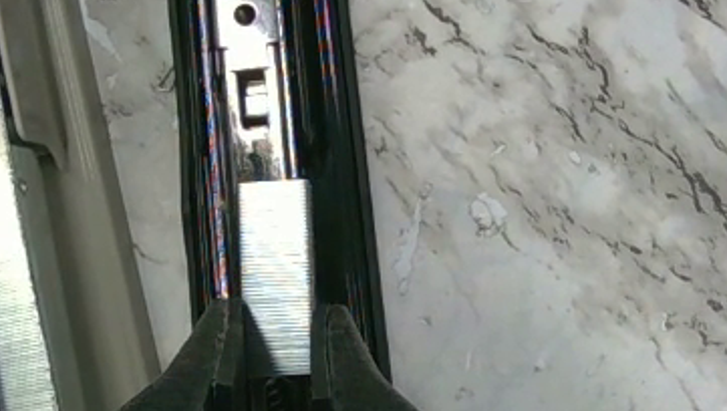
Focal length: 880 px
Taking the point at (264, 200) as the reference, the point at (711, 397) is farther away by 3.0 centimeters.
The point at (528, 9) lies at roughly 18.5 centimeters from the camera.
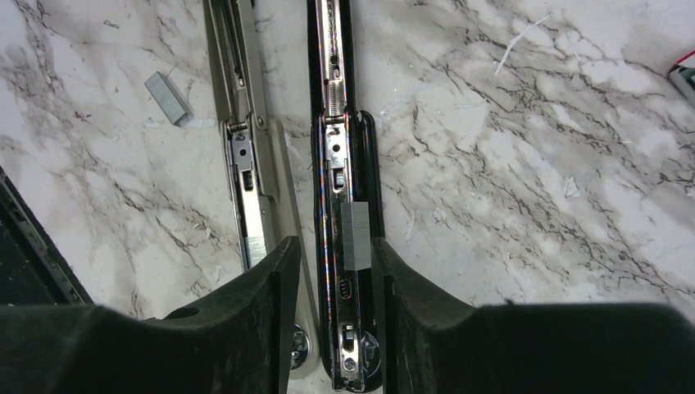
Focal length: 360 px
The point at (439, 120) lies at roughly 19.9 centimeters from the camera.
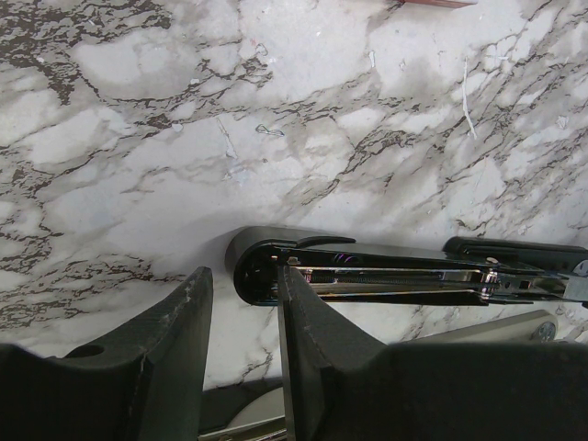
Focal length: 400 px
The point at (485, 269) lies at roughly 21.4 centimeters from the camera.
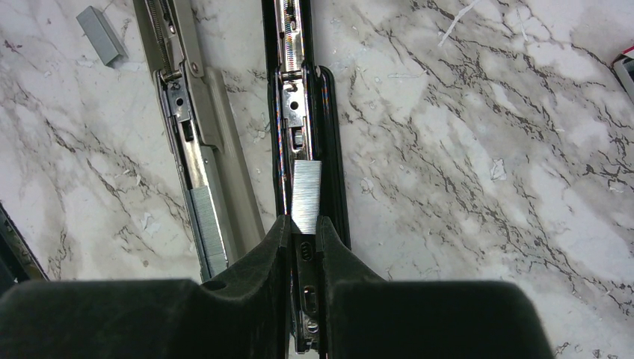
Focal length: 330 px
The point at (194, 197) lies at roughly 16.9 centimeters from the camera.
